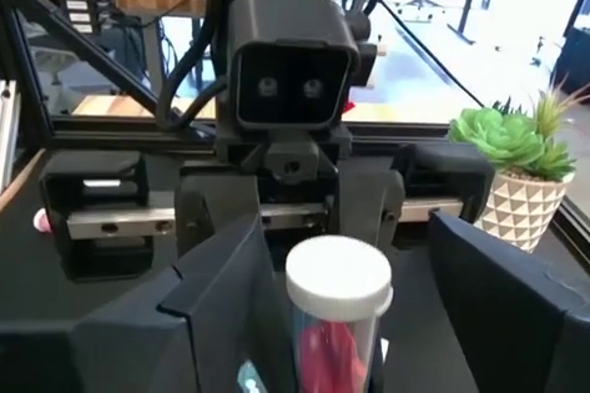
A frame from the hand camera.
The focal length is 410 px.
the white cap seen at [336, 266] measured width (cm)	2.5
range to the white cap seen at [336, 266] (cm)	9.9
